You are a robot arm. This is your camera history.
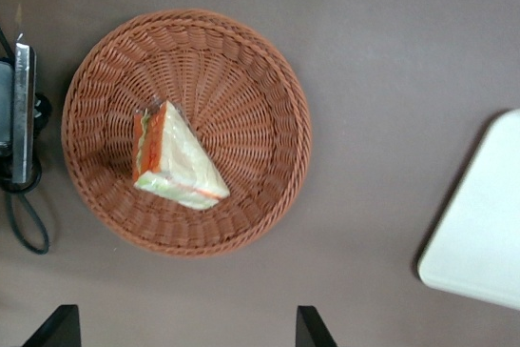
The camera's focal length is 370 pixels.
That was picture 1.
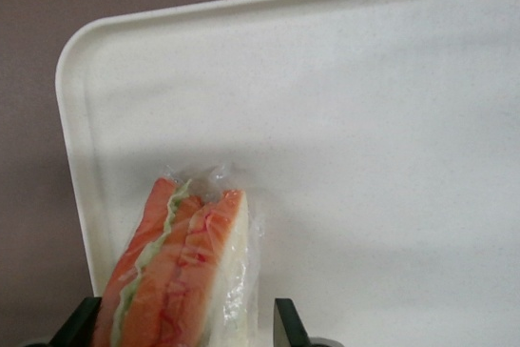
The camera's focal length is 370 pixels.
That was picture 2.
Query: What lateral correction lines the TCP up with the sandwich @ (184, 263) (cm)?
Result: 0.3 centimeters to the left
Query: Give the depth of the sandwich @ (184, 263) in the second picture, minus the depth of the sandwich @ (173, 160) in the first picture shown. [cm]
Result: -22.4 centimeters
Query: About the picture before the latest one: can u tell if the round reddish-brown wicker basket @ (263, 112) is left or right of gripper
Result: right
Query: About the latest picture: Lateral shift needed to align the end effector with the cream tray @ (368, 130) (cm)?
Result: 9.0 centimeters to the right
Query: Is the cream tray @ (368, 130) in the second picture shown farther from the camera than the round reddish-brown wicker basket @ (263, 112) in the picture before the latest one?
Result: no
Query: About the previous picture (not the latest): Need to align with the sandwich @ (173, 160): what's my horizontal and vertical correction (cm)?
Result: 3.3 centimeters to the left, 4.7 centimeters up
